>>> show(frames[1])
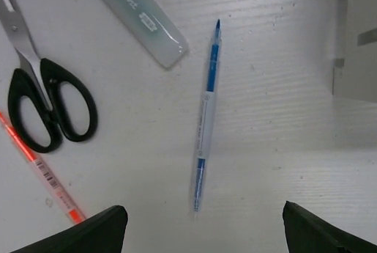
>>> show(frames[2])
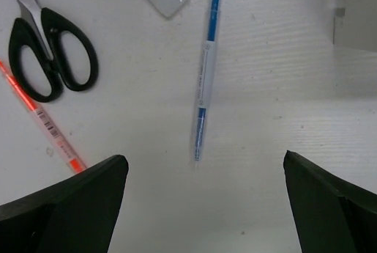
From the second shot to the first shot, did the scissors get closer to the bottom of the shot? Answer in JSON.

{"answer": "yes"}

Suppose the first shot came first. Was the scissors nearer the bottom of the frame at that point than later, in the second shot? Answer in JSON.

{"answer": "yes"}

